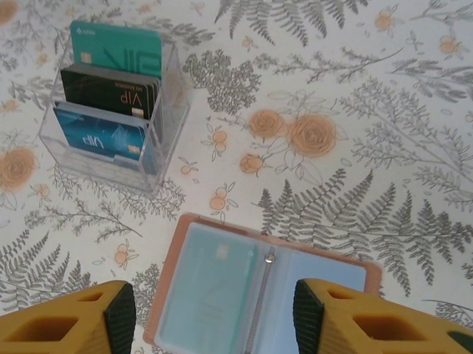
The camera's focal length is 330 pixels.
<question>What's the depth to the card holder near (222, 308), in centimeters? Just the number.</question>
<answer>24.4</answer>
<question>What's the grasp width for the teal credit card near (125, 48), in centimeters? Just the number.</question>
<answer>3.4</answer>
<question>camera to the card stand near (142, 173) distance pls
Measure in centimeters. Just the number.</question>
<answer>26.1</answer>
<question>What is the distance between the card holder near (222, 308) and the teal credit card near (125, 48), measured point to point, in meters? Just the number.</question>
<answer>0.220</answer>
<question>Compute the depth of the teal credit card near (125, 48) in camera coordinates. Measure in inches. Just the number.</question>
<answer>10.6</answer>
